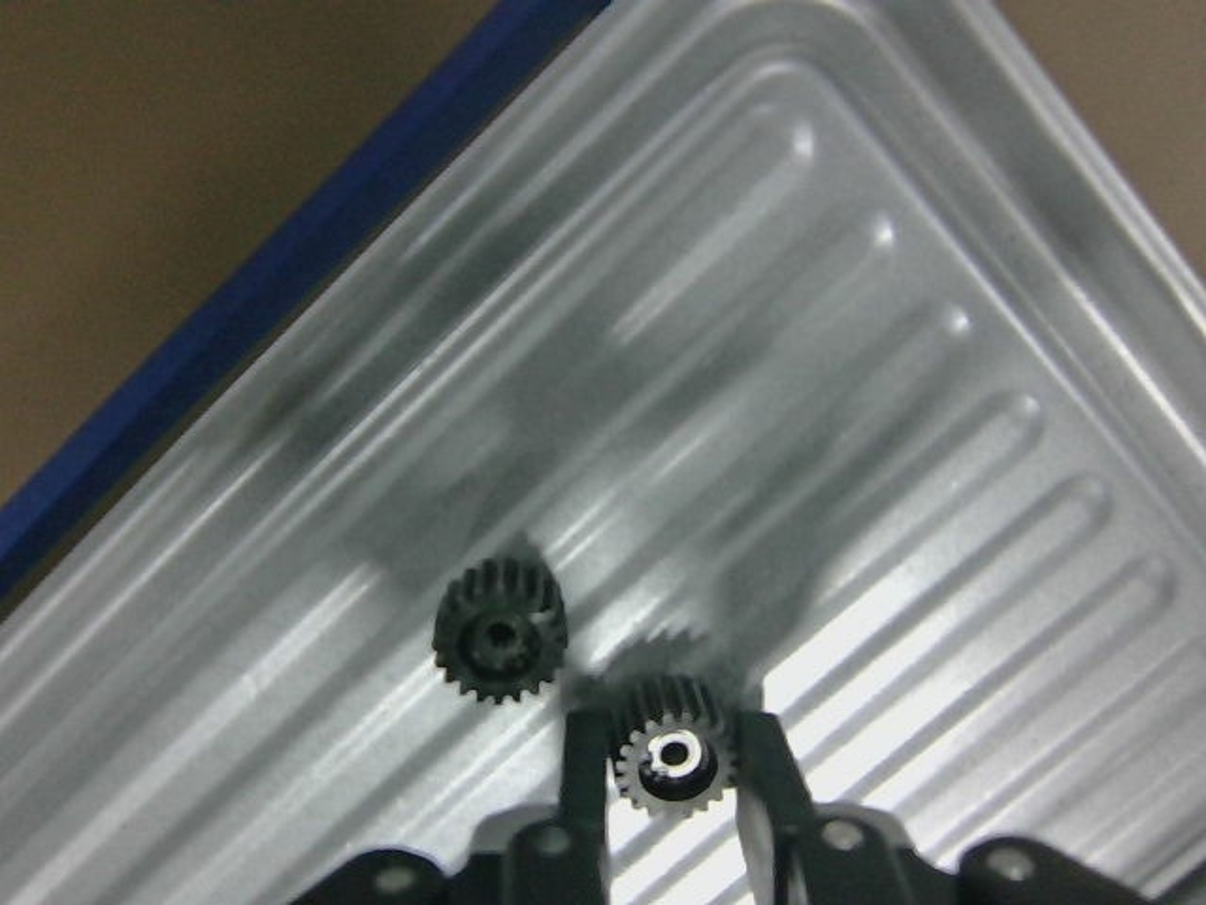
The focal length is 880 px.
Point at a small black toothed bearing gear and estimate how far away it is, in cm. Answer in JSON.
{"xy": [500, 640], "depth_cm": 14.1}
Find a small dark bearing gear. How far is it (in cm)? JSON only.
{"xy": [675, 753], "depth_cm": 14.7}
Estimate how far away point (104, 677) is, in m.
0.148
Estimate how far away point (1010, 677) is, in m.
0.157
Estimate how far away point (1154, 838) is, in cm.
16.6
